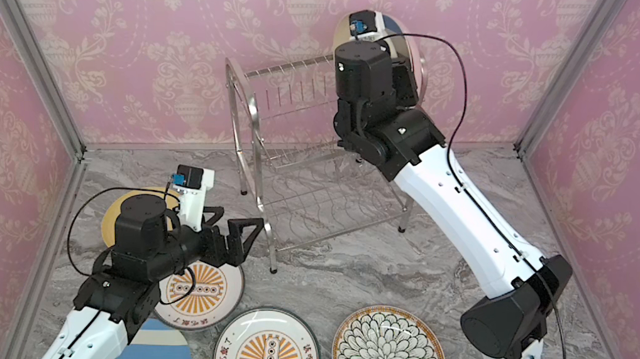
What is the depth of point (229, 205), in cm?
111.7
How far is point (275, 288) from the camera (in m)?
0.979
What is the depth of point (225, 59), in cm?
105.3
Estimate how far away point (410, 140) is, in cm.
55.7
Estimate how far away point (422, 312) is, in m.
0.944
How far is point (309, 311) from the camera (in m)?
0.944
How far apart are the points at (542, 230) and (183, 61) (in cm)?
91.2
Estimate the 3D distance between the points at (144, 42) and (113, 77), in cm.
13.3
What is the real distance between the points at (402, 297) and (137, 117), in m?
0.782
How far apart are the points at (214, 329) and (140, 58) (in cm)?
62.5
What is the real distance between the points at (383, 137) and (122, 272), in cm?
37.0
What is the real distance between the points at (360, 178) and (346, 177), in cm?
3.4
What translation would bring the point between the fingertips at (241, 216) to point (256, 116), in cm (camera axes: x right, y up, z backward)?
2.5, 16.3, 0.5
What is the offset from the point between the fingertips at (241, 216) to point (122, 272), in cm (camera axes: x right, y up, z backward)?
-14.0, -6.3, 16.2
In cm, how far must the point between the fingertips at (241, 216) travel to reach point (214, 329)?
28.4
